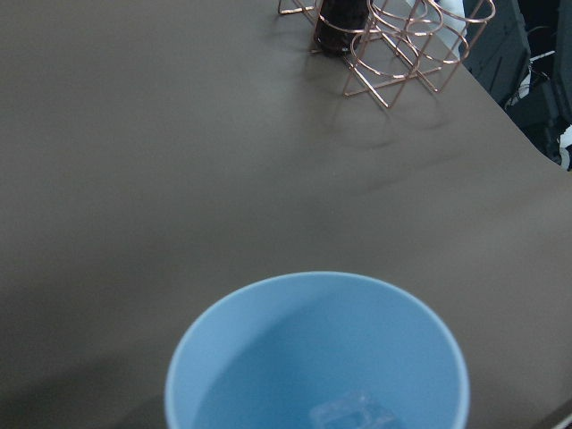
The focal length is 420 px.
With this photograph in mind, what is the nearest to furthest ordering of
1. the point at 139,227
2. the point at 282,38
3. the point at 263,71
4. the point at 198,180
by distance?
the point at 139,227 → the point at 198,180 → the point at 263,71 → the point at 282,38

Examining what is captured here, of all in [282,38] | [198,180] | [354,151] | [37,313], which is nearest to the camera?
[37,313]

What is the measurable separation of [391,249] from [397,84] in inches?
10.57

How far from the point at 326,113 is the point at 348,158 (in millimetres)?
78

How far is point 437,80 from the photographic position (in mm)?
595

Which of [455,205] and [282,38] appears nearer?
[455,205]

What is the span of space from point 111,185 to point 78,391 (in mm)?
202

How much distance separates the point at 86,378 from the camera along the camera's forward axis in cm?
32.9

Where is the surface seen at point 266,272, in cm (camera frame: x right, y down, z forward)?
(-1.9, 5.3, 40.0)

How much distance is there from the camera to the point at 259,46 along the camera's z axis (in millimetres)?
596

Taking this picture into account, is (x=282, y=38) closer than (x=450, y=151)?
No

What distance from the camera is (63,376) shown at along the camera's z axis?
1.073 ft

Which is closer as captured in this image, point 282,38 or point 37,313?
point 37,313

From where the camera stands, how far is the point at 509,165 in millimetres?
525

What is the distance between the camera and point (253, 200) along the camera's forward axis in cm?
44.4

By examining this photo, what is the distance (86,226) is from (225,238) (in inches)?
5.26

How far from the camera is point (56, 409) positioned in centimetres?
31.6

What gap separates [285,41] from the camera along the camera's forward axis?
610 millimetres

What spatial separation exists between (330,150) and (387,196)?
8.8 centimetres

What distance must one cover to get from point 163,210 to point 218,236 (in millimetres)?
64

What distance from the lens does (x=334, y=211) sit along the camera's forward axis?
1.479ft

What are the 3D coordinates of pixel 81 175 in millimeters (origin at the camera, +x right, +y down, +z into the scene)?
(-215, -43, 436)

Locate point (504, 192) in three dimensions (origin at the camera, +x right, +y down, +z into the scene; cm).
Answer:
(26.1, -2.9, 49.7)
